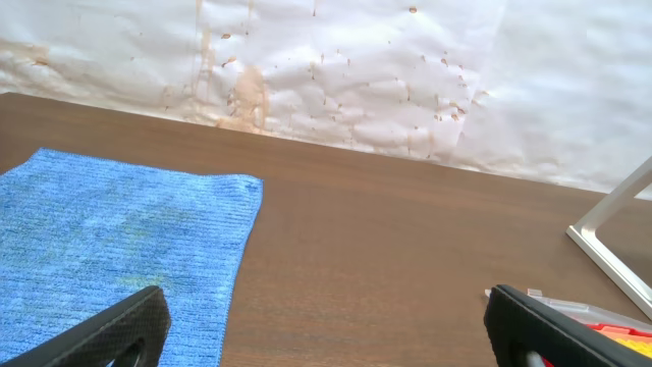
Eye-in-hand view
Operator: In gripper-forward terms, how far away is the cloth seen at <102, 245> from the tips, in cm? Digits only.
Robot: 17.3
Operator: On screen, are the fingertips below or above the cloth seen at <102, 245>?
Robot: below
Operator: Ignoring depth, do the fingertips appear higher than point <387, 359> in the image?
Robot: yes
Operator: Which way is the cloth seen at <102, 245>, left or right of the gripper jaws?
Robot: left
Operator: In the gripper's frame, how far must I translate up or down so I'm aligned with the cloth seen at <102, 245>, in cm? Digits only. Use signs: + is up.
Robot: -12.0
